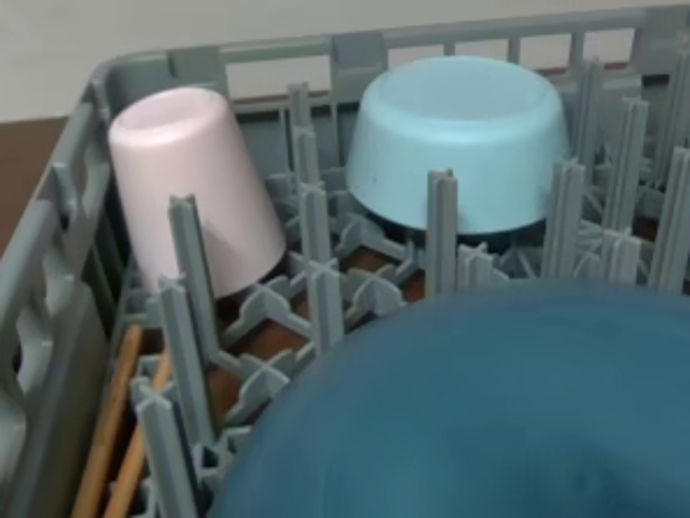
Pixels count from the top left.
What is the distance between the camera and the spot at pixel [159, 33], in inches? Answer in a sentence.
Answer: From where the picture was taken, the spot at pixel [159, 33] is about 22.3 in away.
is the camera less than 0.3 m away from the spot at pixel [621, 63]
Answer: Nope.
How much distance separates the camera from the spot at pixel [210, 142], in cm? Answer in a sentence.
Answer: The spot at pixel [210, 142] is at a depth of 33.2 cm.
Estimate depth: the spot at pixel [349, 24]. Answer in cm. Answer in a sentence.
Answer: Measured from the camera, the spot at pixel [349, 24] is 57.8 cm away.
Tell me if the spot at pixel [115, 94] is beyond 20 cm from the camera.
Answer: Yep.
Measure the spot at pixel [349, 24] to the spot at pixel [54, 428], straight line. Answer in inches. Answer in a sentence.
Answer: The actual distance between the spot at pixel [349, 24] and the spot at pixel [54, 428] is close to 16.1 in.
